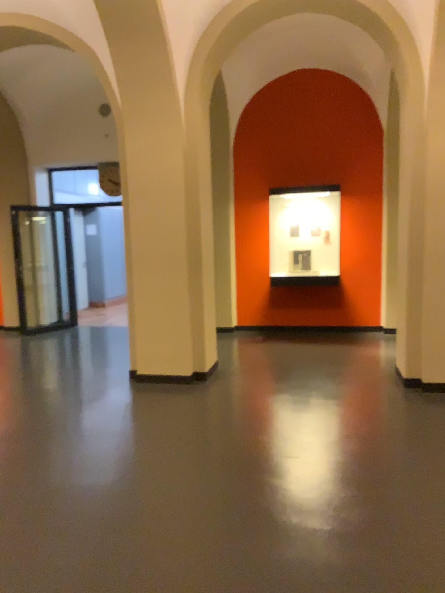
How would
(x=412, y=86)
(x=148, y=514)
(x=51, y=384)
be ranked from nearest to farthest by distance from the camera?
1. (x=148, y=514)
2. (x=412, y=86)
3. (x=51, y=384)

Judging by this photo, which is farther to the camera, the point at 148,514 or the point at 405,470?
the point at 405,470

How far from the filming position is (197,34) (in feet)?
14.6

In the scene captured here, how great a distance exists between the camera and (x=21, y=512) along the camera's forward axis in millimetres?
2674

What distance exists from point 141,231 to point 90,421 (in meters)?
1.80

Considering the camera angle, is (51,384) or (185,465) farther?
(51,384)

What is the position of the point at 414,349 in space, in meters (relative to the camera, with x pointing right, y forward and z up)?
(1.77, 4.57, -0.55)

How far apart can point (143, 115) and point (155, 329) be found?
2008mm

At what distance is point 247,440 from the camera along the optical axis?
354 cm

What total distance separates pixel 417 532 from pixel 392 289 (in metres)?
2.66

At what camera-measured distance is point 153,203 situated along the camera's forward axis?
475 centimetres

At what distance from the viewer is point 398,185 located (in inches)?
177

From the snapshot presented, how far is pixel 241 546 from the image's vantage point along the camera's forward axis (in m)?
2.34

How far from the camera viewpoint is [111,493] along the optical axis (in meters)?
2.85

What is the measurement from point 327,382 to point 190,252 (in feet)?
5.96

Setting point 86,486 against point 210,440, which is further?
point 210,440

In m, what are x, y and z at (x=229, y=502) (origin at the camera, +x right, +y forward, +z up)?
(0.04, 2.72, -1.16)

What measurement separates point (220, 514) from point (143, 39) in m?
3.75

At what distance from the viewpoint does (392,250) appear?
4.61 m

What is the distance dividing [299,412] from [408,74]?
9.88ft

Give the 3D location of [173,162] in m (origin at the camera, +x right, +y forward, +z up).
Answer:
(-0.46, 4.77, 1.22)

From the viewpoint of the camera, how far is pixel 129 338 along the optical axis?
492 cm

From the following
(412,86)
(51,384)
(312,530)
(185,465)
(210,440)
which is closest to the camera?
(312,530)
